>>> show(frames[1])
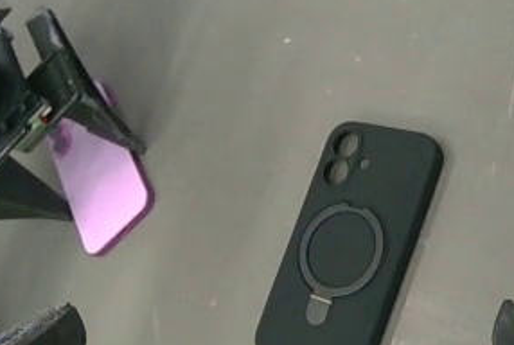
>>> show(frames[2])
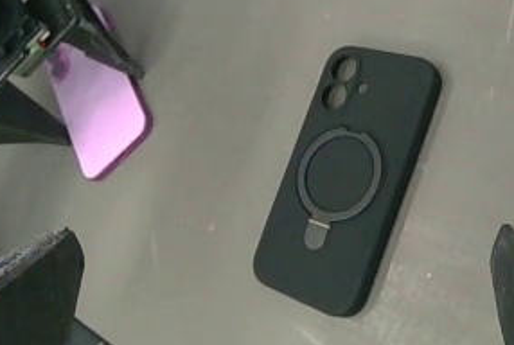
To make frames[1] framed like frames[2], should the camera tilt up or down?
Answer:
down
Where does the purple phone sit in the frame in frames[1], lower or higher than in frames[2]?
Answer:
lower
